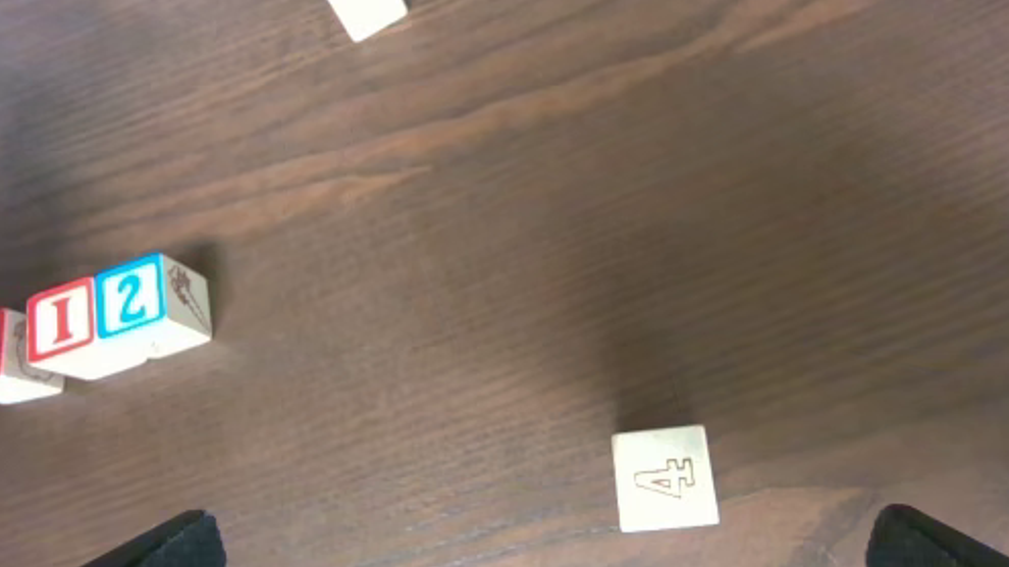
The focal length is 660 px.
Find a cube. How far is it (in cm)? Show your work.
Position in the image: (149, 292)
Endpoints: (146, 258), (158, 358)
Span in pixels = √((158 - 146)² + (358 - 258)²) = 101 px
Physical span ≈ 4.2 cm
Depth = focal length · physical span / span in pixels = 660 · 4.2 / 101 = 27.4 cm
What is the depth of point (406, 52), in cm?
30.7
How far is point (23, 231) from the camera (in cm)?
31.3
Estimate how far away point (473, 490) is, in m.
0.24
